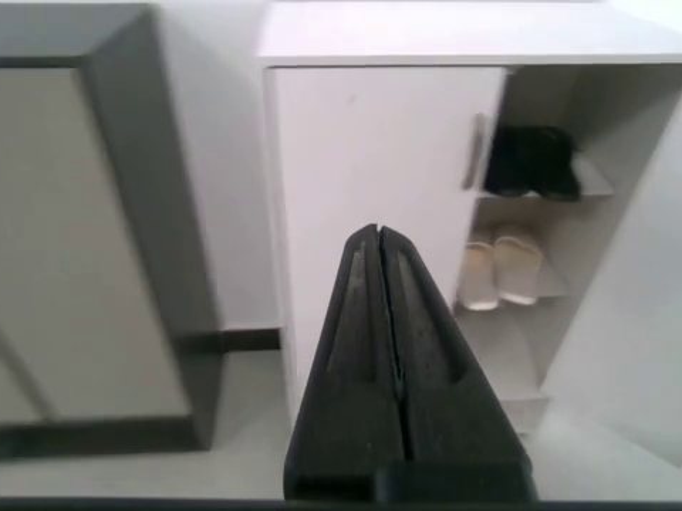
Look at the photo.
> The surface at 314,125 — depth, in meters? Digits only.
0.464
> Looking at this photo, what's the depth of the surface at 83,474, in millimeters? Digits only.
801
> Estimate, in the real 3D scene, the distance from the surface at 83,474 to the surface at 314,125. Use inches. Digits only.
29.4
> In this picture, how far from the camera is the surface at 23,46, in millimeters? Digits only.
446
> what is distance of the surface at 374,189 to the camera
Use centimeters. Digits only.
51.0
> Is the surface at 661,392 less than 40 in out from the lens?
yep
